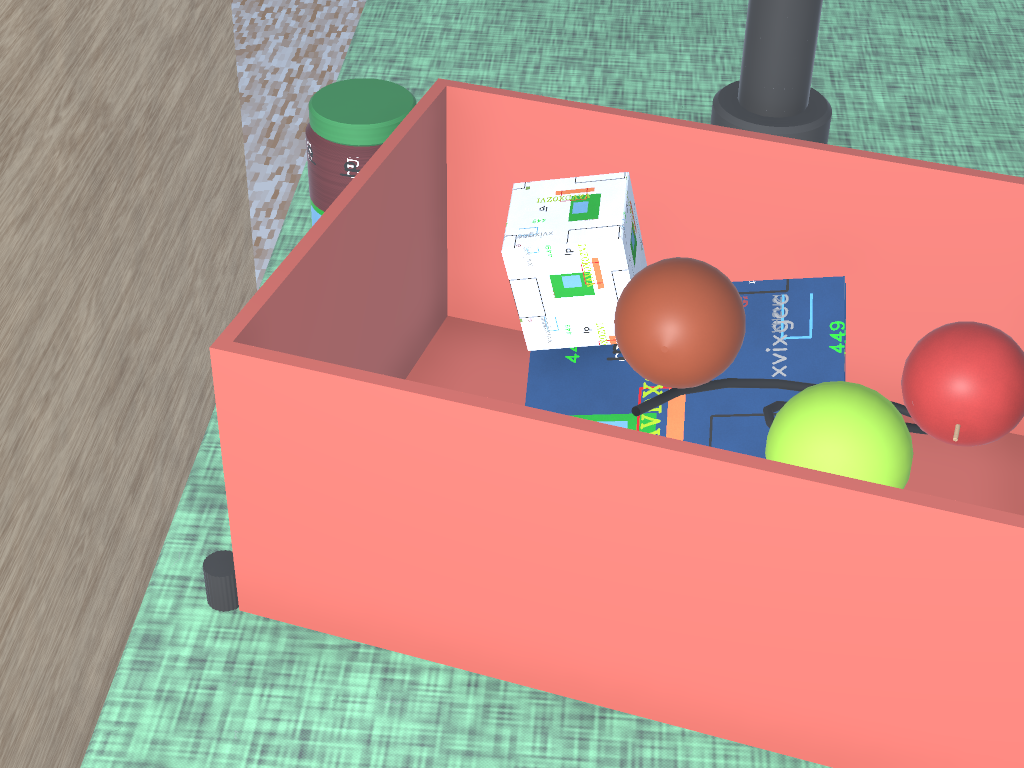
**Question:** How far back from the lens is the ball located at [679, 322] (millimeters)? A rough figure will do. Spell it out.
**Answer:** seven hundred ninety millimetres

**Question:** How much distance separates the camera from the cap located at [220, 581] (millimeters)? A rough figure will do. Spell it out.
**Answer:** eight hundred thirty-nine millimetres

**Question:** Depth to the surface at [871, 144], please. Answer in millimeters. A rough figure will do. Spell it out.
**Answer:** one thousand two hundred eighty-two millimetres

